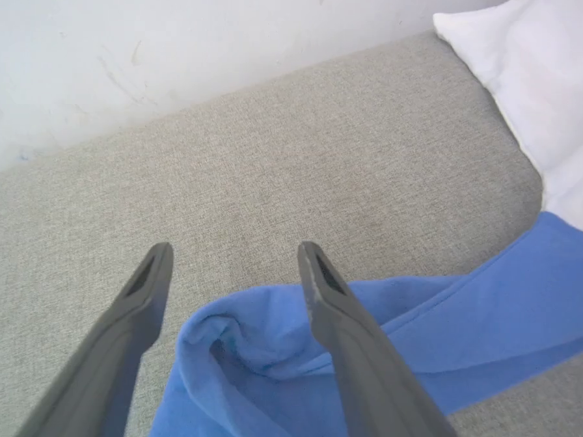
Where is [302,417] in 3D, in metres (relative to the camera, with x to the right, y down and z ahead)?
(0.005, 0.091, 0.152)

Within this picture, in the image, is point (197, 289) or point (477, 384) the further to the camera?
point (197, 289)

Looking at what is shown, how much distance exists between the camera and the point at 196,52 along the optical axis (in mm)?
371

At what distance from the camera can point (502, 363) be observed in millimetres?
159

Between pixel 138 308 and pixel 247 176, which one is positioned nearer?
pixel 138 308

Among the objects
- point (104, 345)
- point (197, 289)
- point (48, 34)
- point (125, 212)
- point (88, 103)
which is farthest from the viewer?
point (88, 103)

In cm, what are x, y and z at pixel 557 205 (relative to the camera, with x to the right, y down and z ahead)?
(14.9, -0.8, 19.7)

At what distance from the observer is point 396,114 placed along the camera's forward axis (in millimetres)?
261

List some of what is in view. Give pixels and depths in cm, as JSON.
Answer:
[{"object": "royal-blue sleeve", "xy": [287, 369], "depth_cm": 16.2}]

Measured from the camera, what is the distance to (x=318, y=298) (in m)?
0.085

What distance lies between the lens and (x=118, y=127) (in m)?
0.416

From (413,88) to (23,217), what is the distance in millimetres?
340

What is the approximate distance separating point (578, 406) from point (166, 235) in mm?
226

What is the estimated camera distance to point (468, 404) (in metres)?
0.152

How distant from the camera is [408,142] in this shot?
0.241 m

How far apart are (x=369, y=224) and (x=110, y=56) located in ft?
1.132

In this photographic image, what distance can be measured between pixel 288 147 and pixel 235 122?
2.35 inches

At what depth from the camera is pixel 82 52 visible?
0.322m
